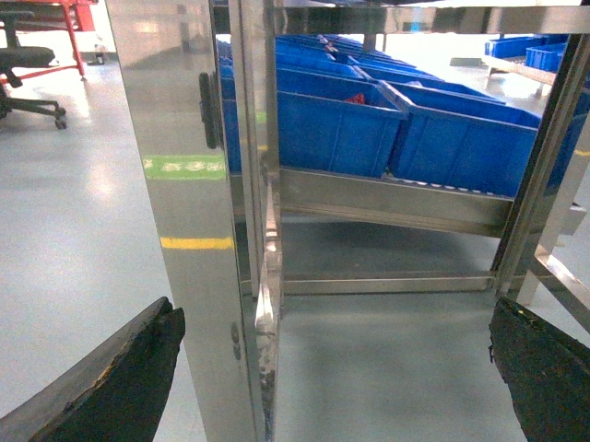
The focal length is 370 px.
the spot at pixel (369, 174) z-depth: 87 centimeters
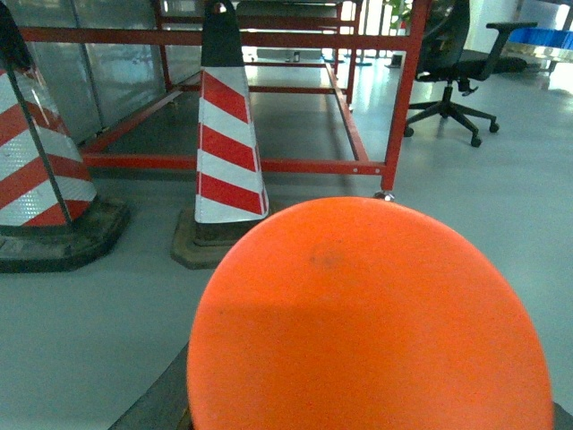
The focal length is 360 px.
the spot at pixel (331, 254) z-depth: 7 centimeters
